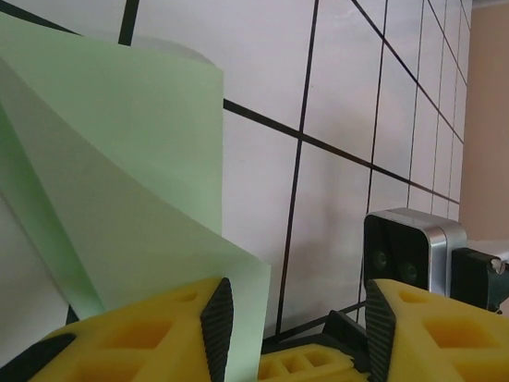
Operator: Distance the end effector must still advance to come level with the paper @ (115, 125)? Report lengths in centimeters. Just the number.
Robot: 2.7
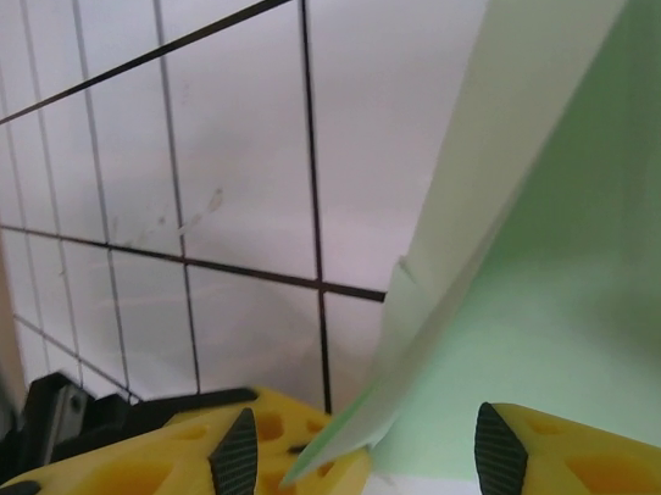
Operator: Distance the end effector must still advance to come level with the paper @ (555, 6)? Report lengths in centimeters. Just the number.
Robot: 5.1
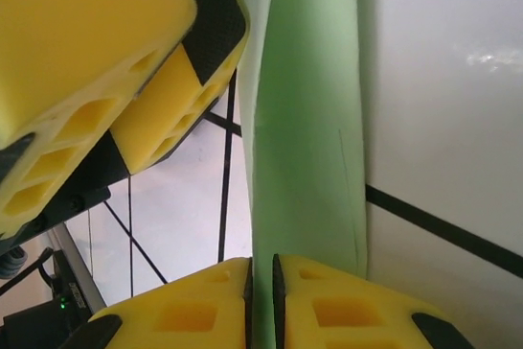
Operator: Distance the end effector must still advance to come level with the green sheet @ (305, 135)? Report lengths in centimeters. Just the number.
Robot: 2.3
